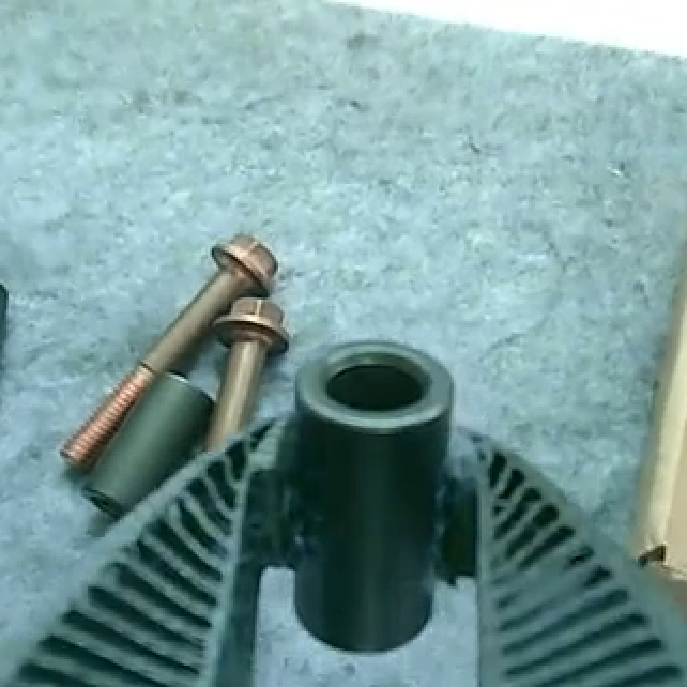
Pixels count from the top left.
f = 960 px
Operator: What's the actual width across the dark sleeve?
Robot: approximately 1.7 cm
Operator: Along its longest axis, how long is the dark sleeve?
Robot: approximately 3.9 cm
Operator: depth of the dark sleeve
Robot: approximately 11.4 cm
